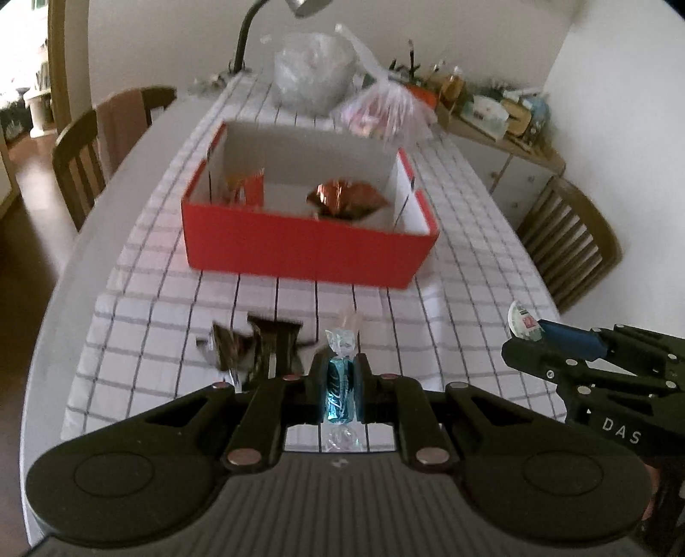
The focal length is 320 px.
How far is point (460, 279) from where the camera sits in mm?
460

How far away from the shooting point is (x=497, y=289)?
46.9cm

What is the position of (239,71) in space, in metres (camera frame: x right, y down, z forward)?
(-0.301, -0.644, 0.776)

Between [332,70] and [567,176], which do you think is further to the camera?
[567,176]

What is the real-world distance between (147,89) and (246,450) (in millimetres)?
954

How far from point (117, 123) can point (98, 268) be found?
21.87 inches

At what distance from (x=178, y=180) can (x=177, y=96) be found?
0.44m

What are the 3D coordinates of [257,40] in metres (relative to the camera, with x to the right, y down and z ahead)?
(-0.270, -0.805, 0.806)

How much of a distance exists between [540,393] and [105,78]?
150.7 centimetres

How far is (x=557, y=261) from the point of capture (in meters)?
1.02

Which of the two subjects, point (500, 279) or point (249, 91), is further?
point (249, 91)

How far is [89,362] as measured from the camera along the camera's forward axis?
253 millimetres

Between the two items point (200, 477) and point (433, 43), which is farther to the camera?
point (433, 43)

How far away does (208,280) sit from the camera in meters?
0.36

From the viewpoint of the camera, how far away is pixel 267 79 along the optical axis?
792 millimetres

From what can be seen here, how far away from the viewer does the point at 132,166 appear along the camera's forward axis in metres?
0.46

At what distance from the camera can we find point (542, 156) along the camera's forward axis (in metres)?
1.01
